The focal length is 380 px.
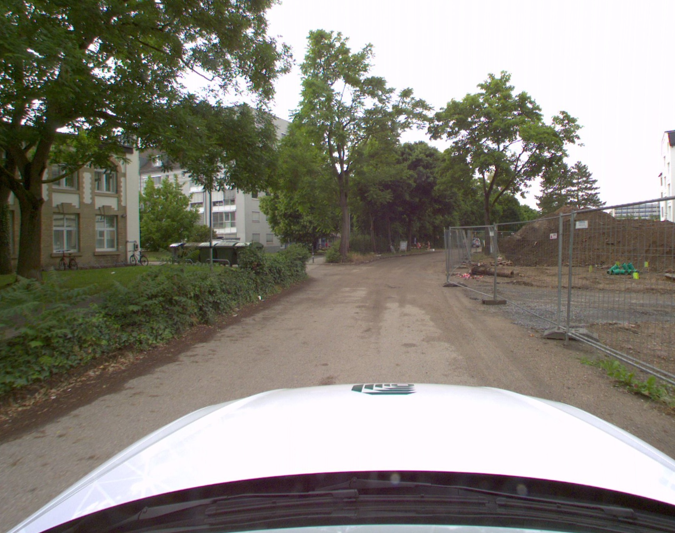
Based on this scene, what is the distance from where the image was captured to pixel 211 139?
697cm

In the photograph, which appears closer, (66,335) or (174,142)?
(66,335)

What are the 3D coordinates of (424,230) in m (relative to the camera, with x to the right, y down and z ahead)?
(12.18, -4.96, 51.73)

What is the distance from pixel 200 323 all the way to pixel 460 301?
594 centimetres

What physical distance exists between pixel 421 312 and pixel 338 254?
16.2 m

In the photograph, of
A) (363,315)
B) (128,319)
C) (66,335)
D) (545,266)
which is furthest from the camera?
(545,266)

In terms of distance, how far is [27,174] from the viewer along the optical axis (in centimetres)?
1127

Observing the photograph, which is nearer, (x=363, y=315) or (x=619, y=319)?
(x=619, y=319)

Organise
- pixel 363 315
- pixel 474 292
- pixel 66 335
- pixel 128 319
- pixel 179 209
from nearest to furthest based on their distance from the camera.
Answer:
pixel 66 335, pixel 128 319, pixel 363 315, pixel 474 292, pixel 179 209

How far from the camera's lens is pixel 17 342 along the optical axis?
4370 millimetres

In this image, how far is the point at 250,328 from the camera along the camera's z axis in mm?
6907

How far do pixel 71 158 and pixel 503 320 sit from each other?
32.9 feet

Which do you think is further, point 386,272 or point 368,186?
point 368,186

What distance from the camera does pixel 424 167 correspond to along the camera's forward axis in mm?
34017

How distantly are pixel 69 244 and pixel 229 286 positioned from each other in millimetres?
20640

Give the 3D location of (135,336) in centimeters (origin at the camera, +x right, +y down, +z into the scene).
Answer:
(-270, 92, 562)

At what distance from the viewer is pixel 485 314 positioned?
7878mm

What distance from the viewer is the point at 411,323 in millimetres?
7113

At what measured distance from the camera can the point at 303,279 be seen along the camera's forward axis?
15.0 meters

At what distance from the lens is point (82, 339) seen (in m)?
4.85

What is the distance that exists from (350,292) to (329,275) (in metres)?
5.15

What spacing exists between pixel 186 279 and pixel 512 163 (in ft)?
74.2

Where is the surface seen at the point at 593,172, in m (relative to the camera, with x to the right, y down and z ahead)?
(50.29, -18.13, 69.10)
